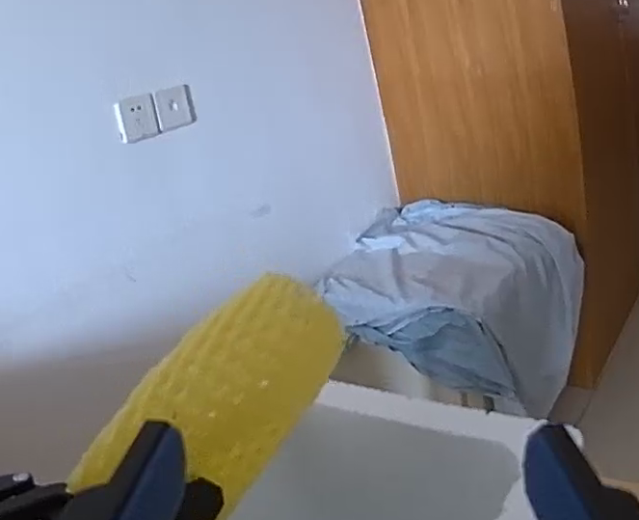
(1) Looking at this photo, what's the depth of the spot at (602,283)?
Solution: 1.60 m.
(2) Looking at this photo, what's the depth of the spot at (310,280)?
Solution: 1.53 m.
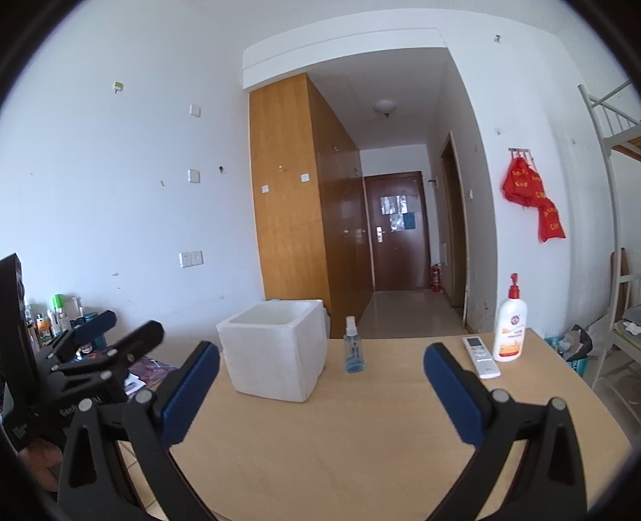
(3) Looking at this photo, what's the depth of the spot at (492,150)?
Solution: 1.22 m.
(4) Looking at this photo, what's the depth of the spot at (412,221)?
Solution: 3.89 m.
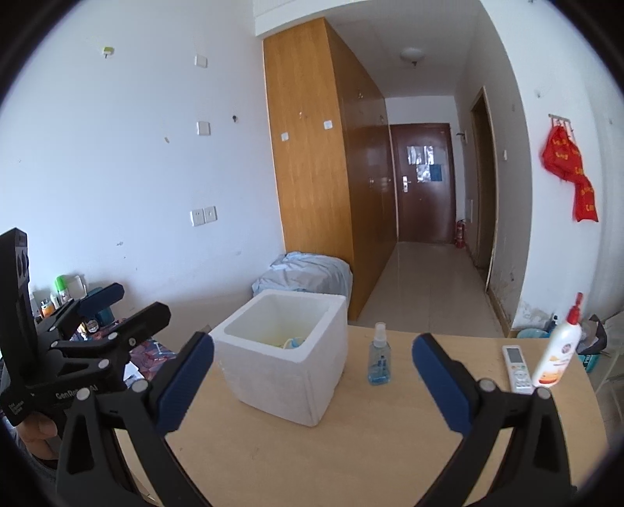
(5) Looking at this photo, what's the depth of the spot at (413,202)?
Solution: 3.62 m.
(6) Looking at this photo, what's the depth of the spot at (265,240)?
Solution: 1.74 m.
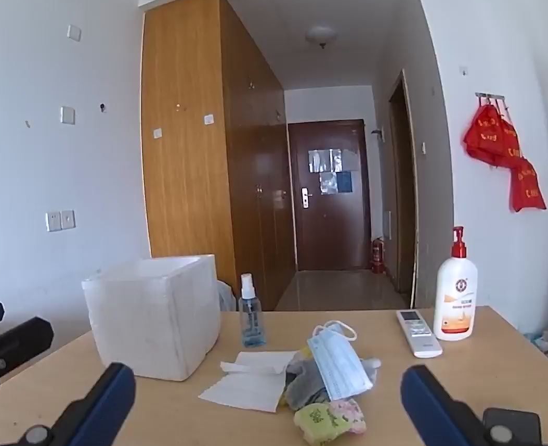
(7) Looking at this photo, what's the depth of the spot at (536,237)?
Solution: 1.41 m.
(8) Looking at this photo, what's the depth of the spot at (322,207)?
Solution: 4.24 m.
